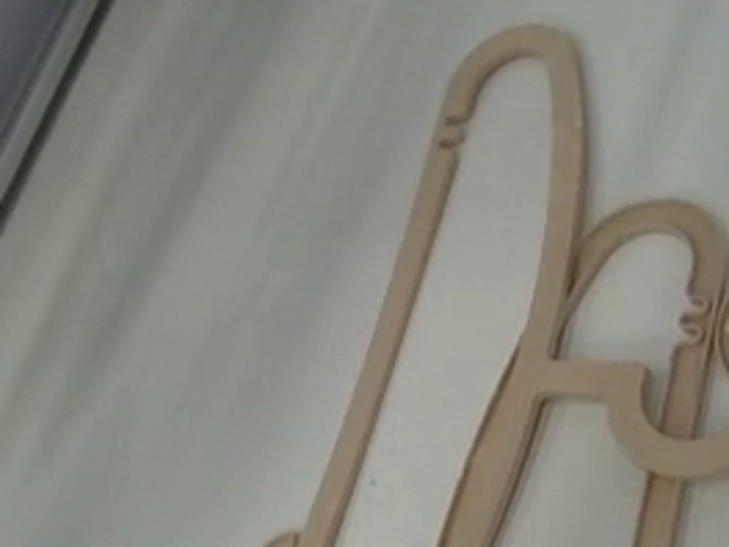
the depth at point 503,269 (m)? 0.549
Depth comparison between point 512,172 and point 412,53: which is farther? point 412,53
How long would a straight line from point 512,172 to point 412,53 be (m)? 0.135
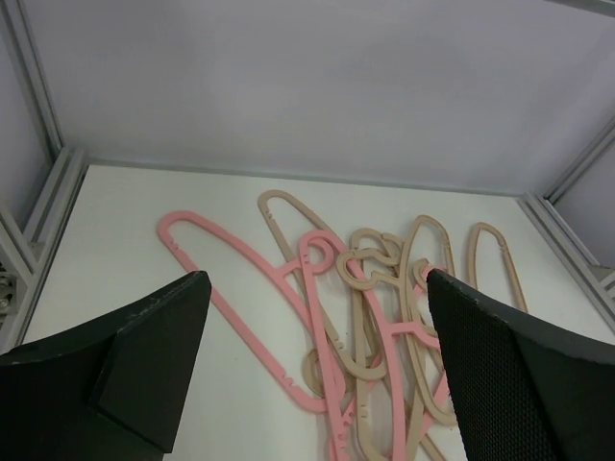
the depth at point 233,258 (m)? 0.641
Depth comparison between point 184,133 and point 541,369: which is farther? point 184,133
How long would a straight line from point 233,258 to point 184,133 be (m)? 0.283
